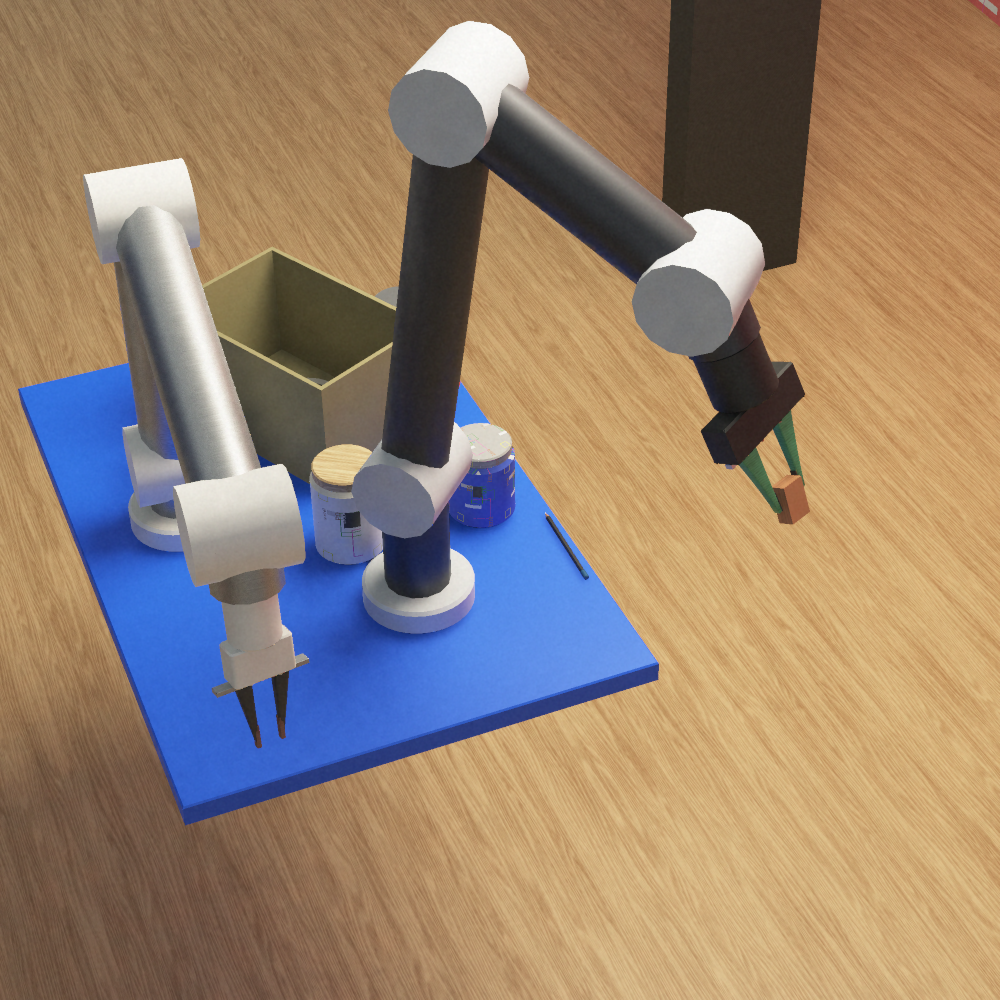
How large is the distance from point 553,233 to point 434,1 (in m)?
1.291

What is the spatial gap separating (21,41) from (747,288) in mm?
3822

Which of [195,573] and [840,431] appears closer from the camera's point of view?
[195,573]

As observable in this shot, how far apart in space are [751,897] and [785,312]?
1623 mm

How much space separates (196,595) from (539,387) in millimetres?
1688

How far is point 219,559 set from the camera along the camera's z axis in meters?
1.924

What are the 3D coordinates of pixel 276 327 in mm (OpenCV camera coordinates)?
(-321, -248, 2815)

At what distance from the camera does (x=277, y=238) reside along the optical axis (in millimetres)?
4487

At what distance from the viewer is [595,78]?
509.3 centimetres

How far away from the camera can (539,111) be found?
76.56 inches

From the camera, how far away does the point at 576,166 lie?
1.934 metres

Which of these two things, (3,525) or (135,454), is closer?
(135,454)

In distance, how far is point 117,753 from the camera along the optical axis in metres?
3.221

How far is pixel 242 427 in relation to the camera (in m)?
2.015

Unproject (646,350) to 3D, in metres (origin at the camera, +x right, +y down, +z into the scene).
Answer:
(0.307, -0.314, 4.116)

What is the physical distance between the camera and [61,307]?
14.016ft
